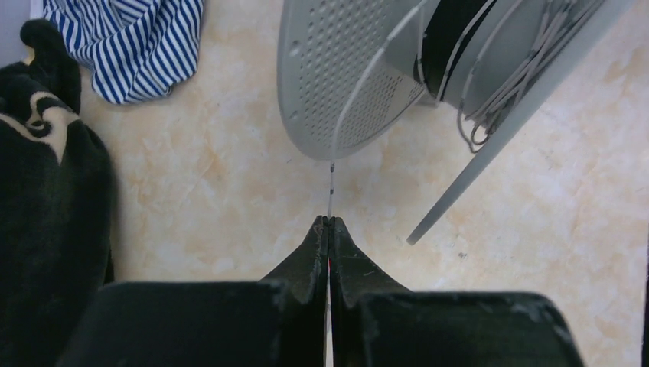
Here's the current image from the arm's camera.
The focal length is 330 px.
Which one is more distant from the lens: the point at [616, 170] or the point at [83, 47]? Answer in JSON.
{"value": "point at [83, 47]"}

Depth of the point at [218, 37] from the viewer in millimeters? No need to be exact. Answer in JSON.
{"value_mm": 399}

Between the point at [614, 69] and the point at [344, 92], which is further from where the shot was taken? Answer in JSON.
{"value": "point at [614, 69]"}

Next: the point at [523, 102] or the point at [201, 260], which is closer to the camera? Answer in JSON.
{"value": "point at [523, 102]"}

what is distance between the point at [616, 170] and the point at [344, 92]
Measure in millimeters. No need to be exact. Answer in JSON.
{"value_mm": 332}

